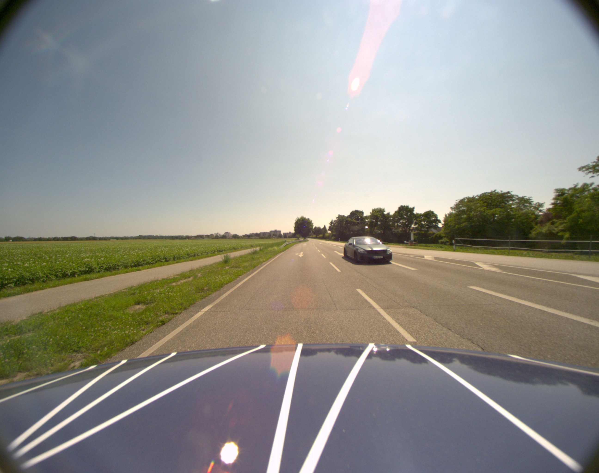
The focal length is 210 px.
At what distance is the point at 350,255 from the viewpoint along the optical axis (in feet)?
42.6

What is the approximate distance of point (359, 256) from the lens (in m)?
12.4

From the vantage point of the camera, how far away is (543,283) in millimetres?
6434

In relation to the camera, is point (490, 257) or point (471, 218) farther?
point (471, 218)

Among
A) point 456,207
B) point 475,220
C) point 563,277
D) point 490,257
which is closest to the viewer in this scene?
point 563,277

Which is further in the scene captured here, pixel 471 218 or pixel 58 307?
pixel 471 218

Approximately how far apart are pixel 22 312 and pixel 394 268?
12.4m

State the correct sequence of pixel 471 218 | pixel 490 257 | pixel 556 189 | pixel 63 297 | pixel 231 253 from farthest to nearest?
pixel 471 218 > pixel 556 189 > pixel 231 253 > pixel 490 257 > pixel 63 297

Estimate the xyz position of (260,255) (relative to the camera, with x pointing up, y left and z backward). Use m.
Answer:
(-1.41, 3.45, -17.98)

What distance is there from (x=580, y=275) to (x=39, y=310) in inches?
660

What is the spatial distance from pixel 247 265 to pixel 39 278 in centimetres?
828

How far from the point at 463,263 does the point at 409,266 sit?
2847 millimetres

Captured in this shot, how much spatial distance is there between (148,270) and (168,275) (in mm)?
2854

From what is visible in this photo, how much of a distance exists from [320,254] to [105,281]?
1422cm

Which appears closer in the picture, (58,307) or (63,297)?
(58,307)

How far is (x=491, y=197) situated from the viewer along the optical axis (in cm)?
5292

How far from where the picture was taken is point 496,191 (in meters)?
55.8

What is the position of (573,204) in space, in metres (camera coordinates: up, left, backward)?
(5.17, -41.62, -32.07)

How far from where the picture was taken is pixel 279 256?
58.4ft

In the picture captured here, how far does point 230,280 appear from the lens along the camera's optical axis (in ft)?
26.6

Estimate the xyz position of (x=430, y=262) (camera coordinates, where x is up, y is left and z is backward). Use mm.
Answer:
(-1294, -7145, -11615)

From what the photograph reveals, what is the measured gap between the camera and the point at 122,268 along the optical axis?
1132 cm

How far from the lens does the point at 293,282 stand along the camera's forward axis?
7630 millimetres
